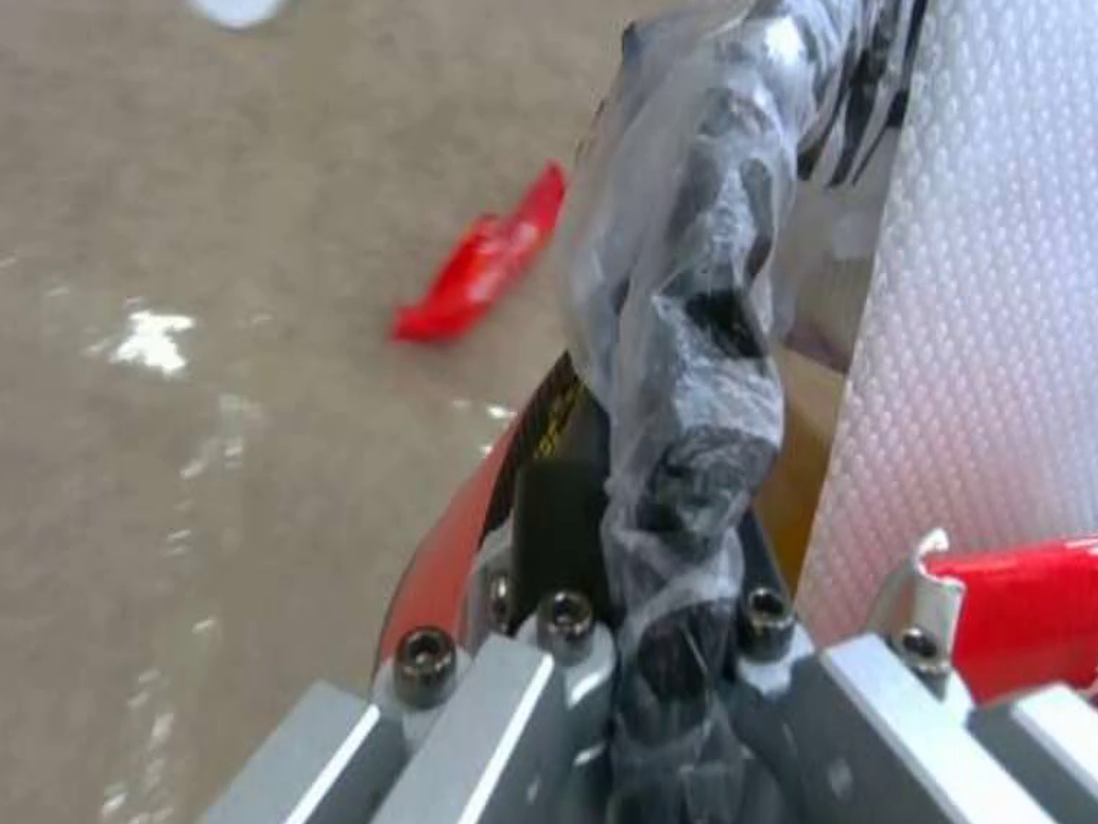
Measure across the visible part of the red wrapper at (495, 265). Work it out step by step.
Real size ≈ 5.9 cm
Edges: (461, 237), (515, 283)
Apparent size = √((515 - 461)² + (283 - 237)²) = 71 px
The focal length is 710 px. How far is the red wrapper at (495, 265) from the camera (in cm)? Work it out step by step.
Depth = focal length · real size / apparent size = 710 · 5.9 / 71 = 59.0 cm
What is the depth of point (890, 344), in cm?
11.8
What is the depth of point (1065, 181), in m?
0.12
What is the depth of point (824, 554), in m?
0.13
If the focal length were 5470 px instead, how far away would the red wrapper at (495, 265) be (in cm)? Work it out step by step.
Depth = focal length · real size / apparent size = 5470 · 5.9 / 71 = 454.5 cm
